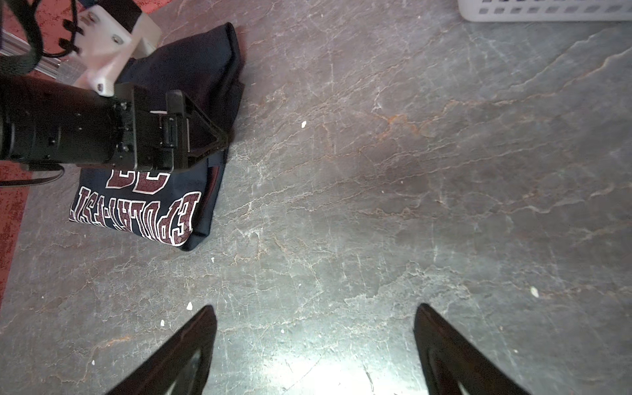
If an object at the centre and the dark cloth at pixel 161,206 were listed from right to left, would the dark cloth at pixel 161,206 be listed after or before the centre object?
after

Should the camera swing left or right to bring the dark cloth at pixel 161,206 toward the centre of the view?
left

